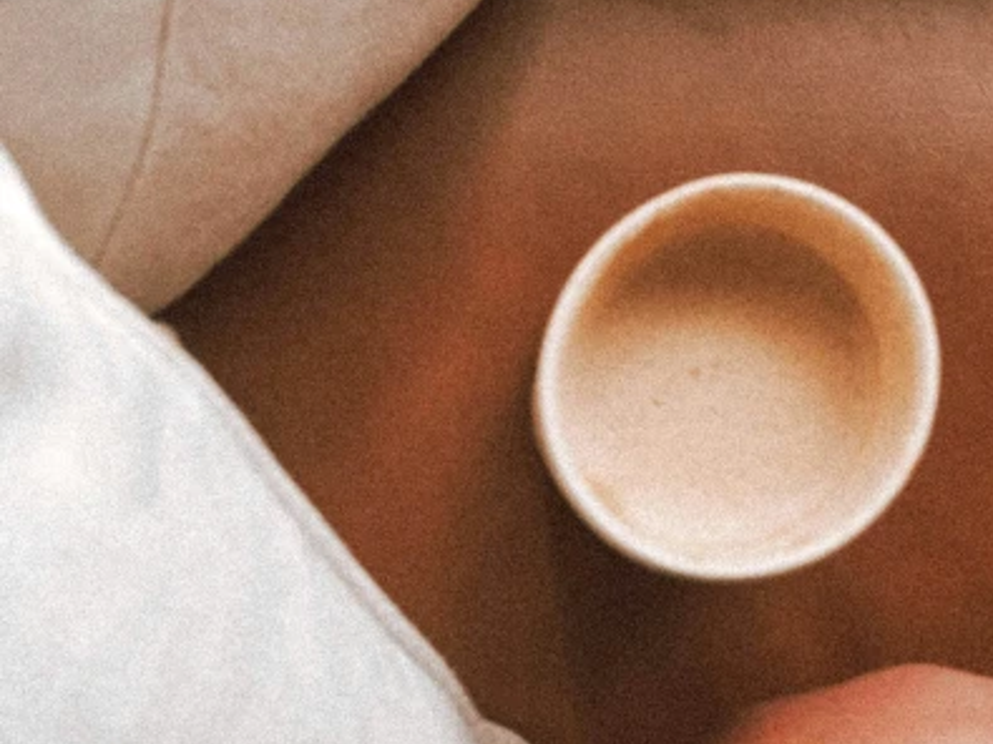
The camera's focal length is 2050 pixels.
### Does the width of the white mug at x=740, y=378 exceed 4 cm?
yes

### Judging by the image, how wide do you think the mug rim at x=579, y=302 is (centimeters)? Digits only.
8.2

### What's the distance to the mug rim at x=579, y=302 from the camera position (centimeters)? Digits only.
41.1

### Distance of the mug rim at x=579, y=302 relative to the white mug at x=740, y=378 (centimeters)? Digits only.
5.0

